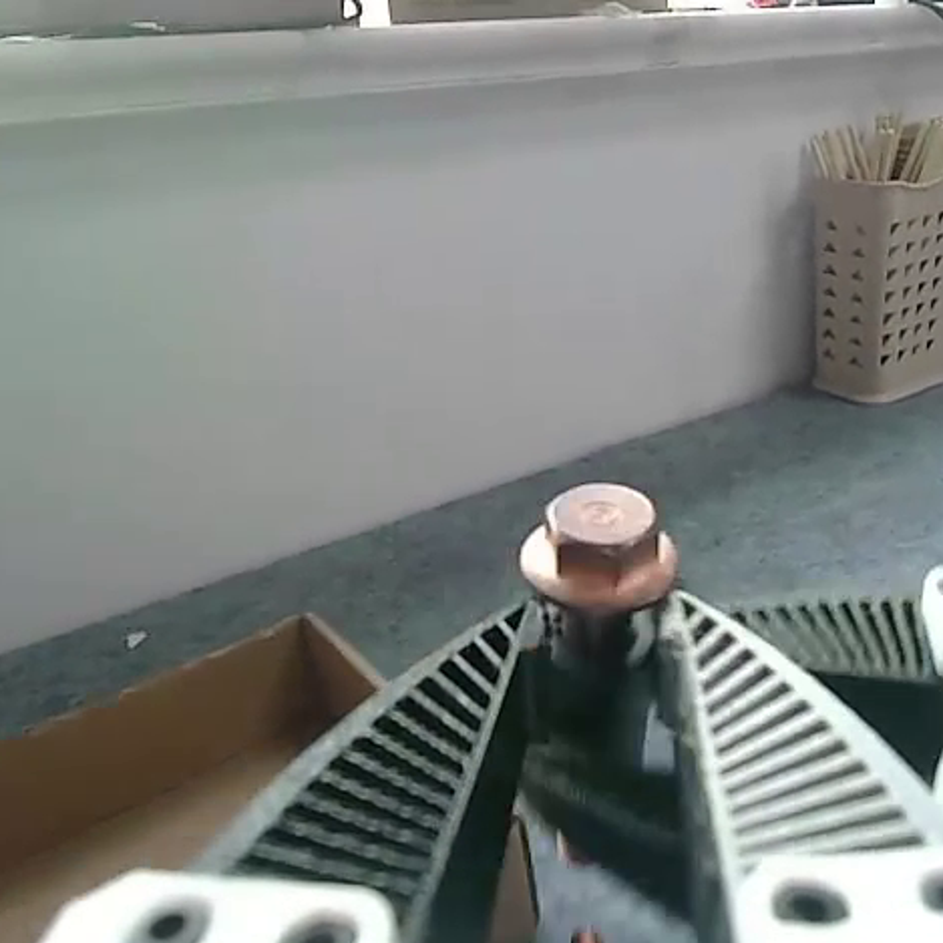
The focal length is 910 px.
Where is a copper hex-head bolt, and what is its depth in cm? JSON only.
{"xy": [598, 557], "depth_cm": 12.1}
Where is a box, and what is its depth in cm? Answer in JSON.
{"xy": [133, 779], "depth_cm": 34.0}
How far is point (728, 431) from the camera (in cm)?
62.9
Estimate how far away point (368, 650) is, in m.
0.43
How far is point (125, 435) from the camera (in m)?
0.43
